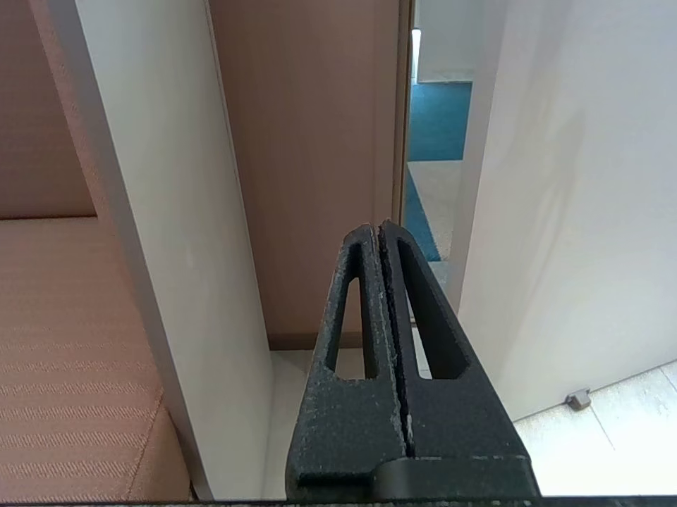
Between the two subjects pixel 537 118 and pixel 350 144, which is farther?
pixel 350 144

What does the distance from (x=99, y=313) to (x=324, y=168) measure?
48.6 cm

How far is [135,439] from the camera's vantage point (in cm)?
45.4

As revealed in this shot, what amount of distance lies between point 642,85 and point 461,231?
318mm

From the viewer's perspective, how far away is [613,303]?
88.0 centimetres

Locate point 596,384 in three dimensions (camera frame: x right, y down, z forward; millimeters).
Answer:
(573, 292, 1014)

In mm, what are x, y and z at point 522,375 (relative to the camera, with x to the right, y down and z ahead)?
(363, 240, 899)

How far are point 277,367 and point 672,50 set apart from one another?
932 millimetres

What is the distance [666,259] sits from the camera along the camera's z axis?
33.94 inches

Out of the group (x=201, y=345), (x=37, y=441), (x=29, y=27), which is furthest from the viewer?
(x=29, y=27)

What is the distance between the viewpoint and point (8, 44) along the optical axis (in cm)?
73.1

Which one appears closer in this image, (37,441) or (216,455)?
(37,441)

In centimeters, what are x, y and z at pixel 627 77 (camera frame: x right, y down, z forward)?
(39.8, -24.2, 63.1)

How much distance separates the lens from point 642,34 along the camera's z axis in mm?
602

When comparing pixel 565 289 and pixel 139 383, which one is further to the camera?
pixel 565 289

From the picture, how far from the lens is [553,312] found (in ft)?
2.744

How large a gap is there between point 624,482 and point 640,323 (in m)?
0.312

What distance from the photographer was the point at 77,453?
0.436 metres

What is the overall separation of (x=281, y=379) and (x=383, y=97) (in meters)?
0.654

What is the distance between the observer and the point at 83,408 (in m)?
0.481

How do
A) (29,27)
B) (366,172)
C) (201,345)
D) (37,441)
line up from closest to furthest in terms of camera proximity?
(37,441) → (201,345) → (29,27) → (366,172)

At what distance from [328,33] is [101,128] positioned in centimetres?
52.5

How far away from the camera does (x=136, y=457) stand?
43.6cm
